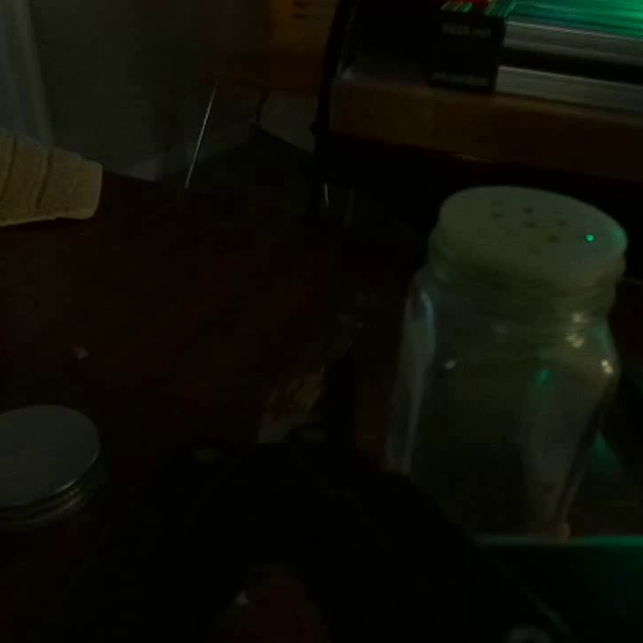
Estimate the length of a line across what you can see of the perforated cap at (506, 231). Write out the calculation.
Actual size ≈ 3.8 cm
Edges: (439, 217), (622, 256)
Size in pixels = √((622 − 439)² + (256 − 217)²) = 187 px
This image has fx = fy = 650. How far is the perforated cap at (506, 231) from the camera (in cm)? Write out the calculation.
Depth = focal length × actual size / size in pixels = 650 × 3.8 / 187 = 13.2 cm
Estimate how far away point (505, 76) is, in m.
0.35
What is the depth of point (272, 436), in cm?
23.0
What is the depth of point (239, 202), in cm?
39.0
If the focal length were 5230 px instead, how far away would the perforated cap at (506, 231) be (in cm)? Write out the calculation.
Depth = focal length × actual size / size in pixels = 5230 × 3.8 / 187 = 106.3 cm
